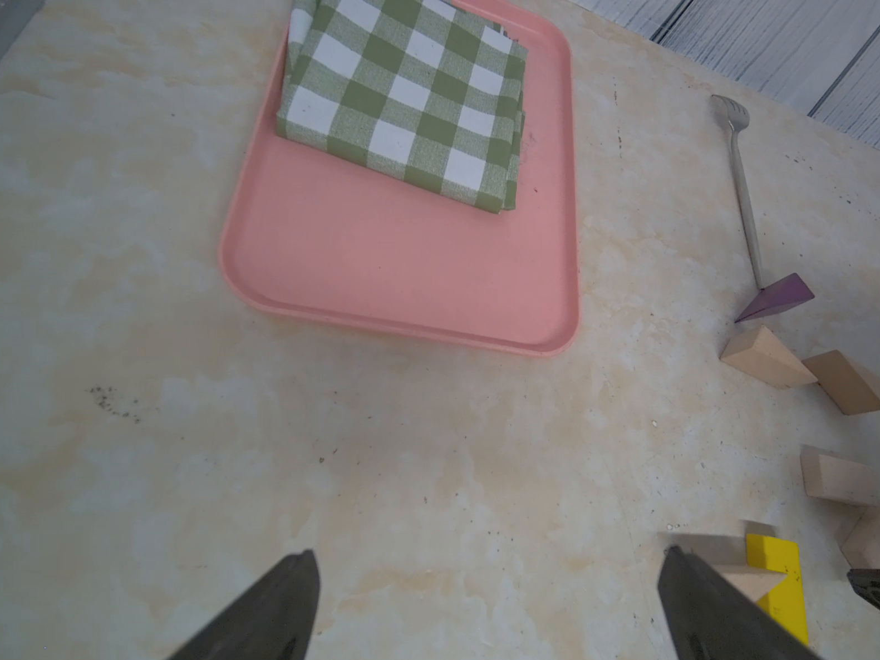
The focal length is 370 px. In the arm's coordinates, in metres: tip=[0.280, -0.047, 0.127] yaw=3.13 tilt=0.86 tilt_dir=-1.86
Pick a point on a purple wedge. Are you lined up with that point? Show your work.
Purple wedge: pixel (777, 298)
Where the gripper would land if it went straight down: (406, 521)
Offset right in the image ≈ 0.292 m
Offset up in the image ≈ 0.154 m
Image right, in the arm's axes = (cos(yaw), sin(yaw)) = (cos(3.13), sin(3.13)) = (-1.000, 0.012)
Image up, in the arm's axes = (-sin(yaw), cos(yaw)) = (-0.012, -1.000)
Move = offset right * image right + offset up * image up = 0.292 * (-1.000, 0.012) + 0.154 * (-0.012, -1.000) = (-0.294, -0.150) m
New position = tip + move = (0.280, -0.047) + (-0.294, -0.150) = (-0.014, -0.197) m
Distance to move = sqrt((-0.294)^2 + (-0.150)^2) = 0.330 m
Lined up (within 0.02 m)? 0.330 >= 0.02, so no
